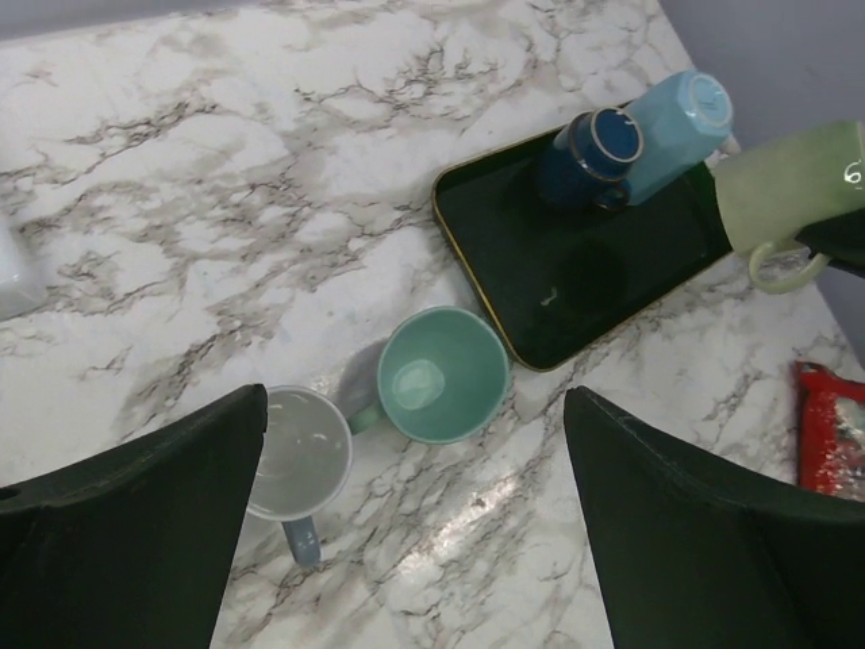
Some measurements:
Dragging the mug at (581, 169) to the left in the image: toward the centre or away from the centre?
Toward the centre.
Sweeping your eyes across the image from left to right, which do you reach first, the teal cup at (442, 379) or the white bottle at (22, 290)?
The white bottle.
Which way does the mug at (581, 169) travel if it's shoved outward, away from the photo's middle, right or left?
Right.
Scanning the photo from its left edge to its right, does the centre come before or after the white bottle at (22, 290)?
After.
